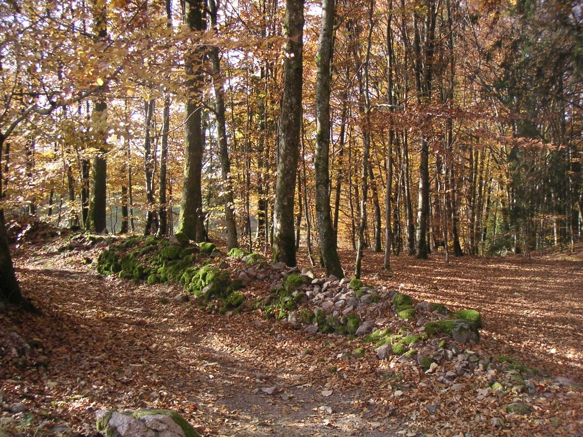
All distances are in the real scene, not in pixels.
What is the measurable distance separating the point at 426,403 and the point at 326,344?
6.88 feet

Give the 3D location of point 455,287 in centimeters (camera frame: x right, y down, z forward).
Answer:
(440, 184, 1080)

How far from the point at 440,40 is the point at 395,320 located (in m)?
11.9

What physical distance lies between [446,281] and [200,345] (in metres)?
7.68

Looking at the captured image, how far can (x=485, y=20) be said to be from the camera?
523 inches

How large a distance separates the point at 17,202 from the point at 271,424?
4.20m

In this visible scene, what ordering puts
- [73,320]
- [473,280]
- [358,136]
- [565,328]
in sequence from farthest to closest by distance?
1. [358,136]
2. [473,280]
3. [565,328]
4. [73,320]

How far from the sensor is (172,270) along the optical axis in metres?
9.95

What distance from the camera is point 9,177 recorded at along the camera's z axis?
586cm

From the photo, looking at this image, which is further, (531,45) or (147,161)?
(147,161)

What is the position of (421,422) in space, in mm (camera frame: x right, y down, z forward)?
(1376, 2168, 4281)

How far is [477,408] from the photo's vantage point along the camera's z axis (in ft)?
14.2

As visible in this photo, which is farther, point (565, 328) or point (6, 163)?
point (565, 328)

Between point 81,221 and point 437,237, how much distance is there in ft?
62.8

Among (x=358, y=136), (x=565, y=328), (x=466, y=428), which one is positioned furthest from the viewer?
(x=358, y=136)

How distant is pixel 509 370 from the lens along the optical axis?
4836 mm

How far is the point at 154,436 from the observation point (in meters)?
3.13

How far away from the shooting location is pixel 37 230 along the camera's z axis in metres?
15.1

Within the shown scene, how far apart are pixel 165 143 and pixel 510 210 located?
1156 centimetres

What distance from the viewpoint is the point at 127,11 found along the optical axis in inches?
198

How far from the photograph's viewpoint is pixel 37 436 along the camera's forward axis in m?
3.02

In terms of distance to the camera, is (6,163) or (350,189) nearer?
(6,163)

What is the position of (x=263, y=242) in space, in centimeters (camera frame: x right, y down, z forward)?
(-101, 86, 1469)
